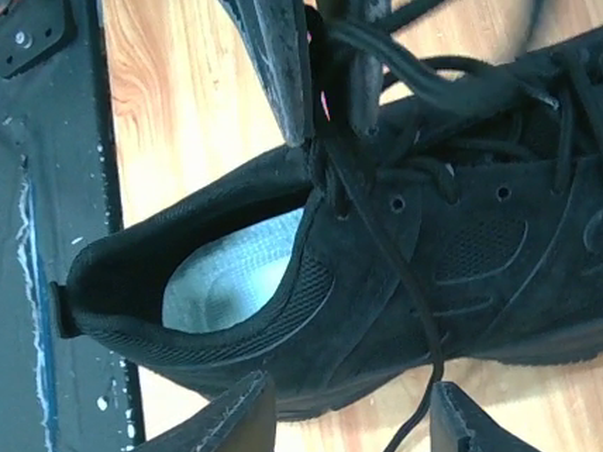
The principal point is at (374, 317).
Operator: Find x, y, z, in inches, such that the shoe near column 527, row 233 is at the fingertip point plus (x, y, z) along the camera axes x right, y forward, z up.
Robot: 2.0, 1.2, 1.7
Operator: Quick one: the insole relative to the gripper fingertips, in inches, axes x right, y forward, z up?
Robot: -2.2, 4.1, 1.3
